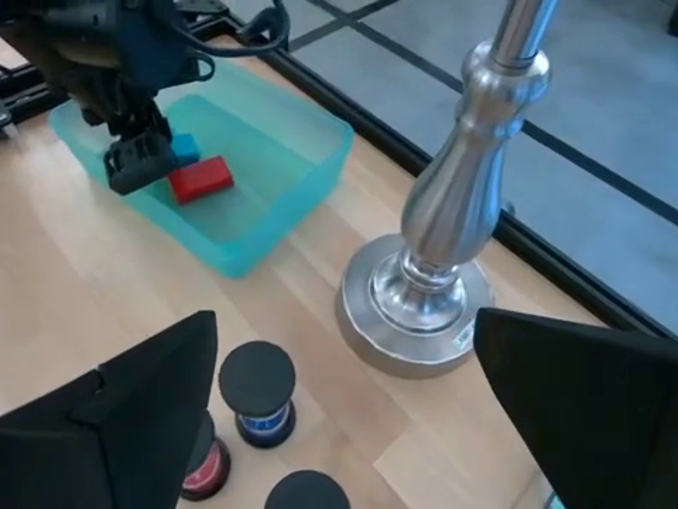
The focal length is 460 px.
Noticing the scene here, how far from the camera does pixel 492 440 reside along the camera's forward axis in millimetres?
361

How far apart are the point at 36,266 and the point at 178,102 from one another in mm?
255

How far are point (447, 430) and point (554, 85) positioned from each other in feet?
6.637

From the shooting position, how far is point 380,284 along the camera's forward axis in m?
0.380

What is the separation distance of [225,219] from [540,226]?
1344mm

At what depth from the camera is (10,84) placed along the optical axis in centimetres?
52.1

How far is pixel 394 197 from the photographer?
0.490 m

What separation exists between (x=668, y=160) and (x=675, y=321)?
71.0cm

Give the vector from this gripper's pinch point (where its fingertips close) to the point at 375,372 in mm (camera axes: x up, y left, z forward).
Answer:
(-79, -26, 274)

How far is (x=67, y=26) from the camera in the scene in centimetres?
27.0

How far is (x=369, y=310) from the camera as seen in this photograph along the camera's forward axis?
37.6 cm

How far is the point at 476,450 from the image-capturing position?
35.6 centimetres

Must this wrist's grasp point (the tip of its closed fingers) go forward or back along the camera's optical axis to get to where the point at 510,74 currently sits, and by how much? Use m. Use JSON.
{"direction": "forward", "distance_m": 0.101}

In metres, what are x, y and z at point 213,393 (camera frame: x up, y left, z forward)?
(-0.111, 0.101, 0.362)

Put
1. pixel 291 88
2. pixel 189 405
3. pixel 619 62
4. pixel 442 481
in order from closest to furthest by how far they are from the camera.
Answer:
pixel 189 405, pixel 442 481, pixel 291 88, pixel 619 62

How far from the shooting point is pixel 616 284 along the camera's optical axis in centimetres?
145.2

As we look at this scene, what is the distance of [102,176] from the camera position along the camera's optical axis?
0.445 meters

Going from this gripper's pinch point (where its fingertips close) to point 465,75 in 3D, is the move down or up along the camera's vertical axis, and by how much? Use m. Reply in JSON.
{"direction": "up", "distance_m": 0.104}

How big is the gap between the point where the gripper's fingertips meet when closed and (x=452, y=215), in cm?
18.8

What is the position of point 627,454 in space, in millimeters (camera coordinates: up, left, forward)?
(-28, -40, 67)

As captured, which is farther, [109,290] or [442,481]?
[109,290]

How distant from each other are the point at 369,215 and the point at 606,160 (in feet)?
5.358

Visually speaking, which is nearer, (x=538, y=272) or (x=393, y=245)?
(x=393, y=245)

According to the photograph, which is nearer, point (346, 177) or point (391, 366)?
point (391, 366)

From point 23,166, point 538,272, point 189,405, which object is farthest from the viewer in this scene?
point 23,166

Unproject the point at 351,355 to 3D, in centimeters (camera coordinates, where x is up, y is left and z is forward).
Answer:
(-8.5, -0.9, 39.0)

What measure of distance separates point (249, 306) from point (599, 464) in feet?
1.171
